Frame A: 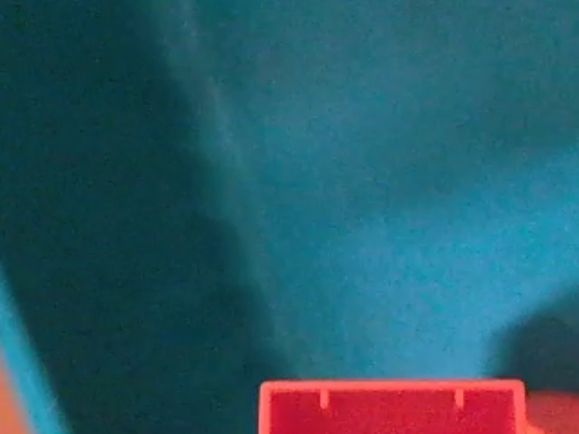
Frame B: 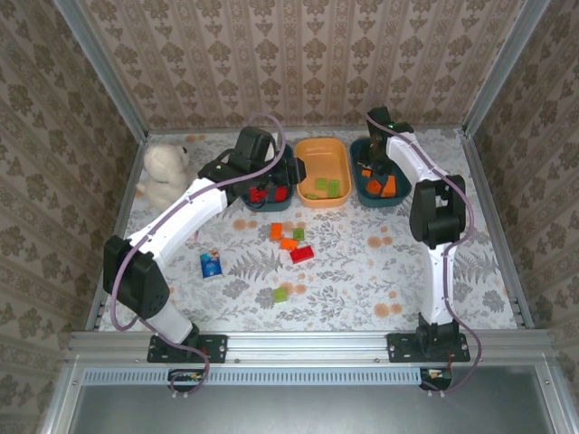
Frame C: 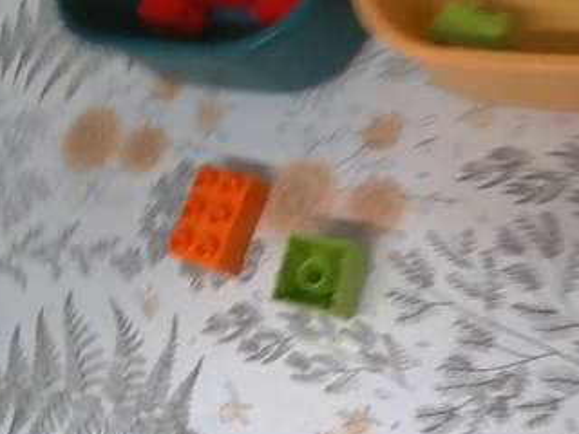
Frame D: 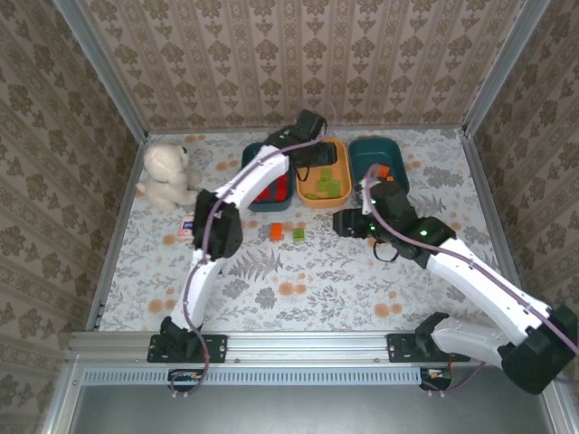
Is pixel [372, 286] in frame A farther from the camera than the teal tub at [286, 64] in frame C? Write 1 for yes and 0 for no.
0
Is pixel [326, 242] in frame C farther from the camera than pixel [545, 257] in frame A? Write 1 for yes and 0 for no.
1
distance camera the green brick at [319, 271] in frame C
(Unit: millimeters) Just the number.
312
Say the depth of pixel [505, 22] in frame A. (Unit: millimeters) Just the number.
135
